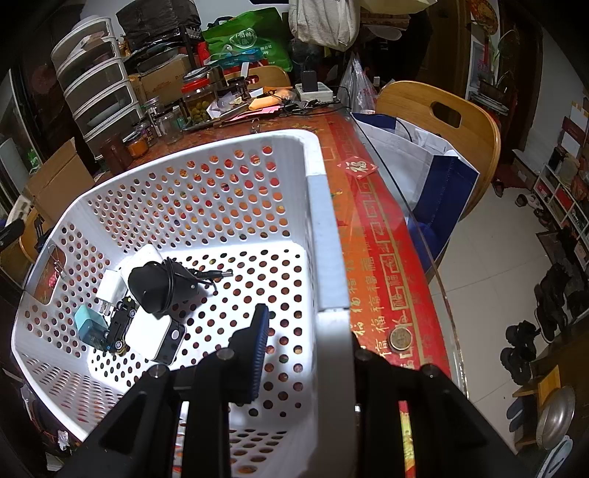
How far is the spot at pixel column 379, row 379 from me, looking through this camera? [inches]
It's about 2.6in away.
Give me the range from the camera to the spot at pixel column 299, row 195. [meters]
About 0.191m from the camera.
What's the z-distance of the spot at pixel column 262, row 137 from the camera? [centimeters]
16.0cm from the camera.
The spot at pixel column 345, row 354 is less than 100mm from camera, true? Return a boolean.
True
